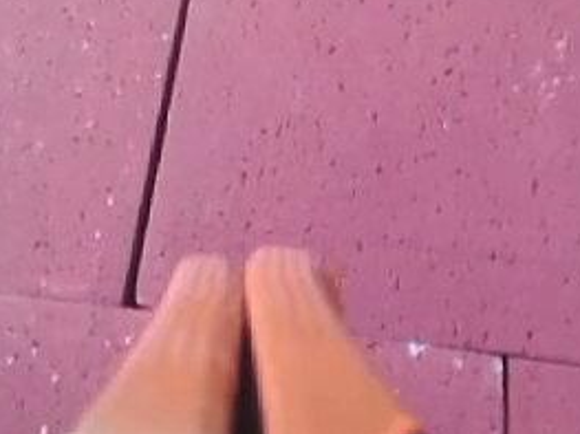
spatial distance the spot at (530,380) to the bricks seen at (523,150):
6.8 centimetres.
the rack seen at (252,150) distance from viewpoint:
No rack visible.
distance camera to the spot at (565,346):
31.9 centimetres.
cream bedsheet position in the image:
Not visible.
